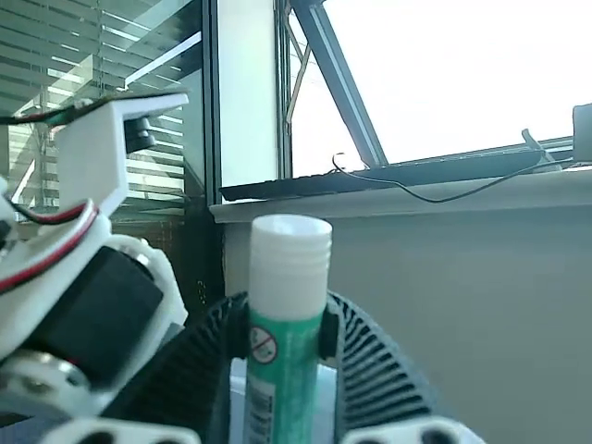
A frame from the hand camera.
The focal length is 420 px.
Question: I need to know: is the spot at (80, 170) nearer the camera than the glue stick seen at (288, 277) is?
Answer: nope

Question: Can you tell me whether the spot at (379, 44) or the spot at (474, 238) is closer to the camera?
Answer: the spot at (474, 238)

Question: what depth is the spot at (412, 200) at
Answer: 16.8in

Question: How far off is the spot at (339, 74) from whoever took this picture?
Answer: 36.4in

